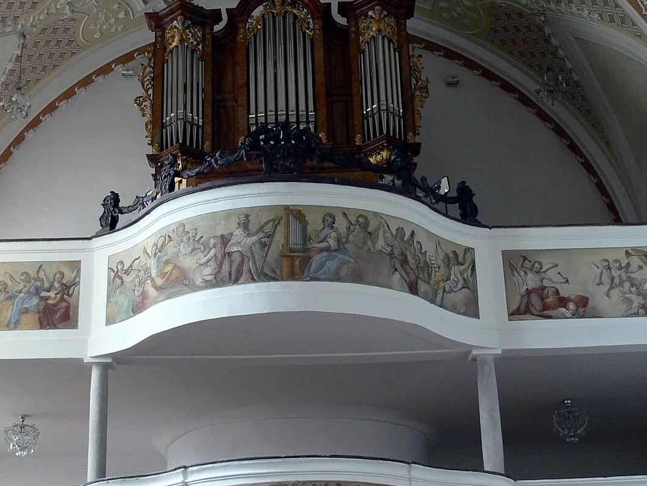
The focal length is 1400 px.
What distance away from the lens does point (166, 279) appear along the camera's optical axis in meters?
12.9

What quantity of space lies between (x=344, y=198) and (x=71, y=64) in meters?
5.68

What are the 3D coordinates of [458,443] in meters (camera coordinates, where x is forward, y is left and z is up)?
(16.87, -1.62, -2.40)

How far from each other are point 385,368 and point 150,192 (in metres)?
3.00

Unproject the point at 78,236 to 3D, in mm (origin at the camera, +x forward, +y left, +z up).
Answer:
(15771, 2776, 76)

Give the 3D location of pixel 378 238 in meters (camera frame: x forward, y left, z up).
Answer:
(12.98, -0.51, 0.04)

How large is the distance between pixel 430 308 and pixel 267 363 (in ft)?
5.99

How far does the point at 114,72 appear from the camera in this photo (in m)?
17.5

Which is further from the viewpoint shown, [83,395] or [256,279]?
[83,395]

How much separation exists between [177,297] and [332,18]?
4.33m

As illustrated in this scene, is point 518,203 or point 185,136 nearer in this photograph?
point 185,136

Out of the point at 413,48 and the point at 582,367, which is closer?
the point at 582,367

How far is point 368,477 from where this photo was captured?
12.1 meters

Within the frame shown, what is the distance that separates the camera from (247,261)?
12.7 meters

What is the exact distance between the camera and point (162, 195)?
44.8ft

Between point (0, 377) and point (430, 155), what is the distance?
608cm

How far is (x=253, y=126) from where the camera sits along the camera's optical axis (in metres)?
14.6

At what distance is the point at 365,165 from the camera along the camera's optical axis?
14.2 metres

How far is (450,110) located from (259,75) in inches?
136

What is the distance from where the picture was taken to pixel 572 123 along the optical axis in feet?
57.0

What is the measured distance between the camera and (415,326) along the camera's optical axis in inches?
507
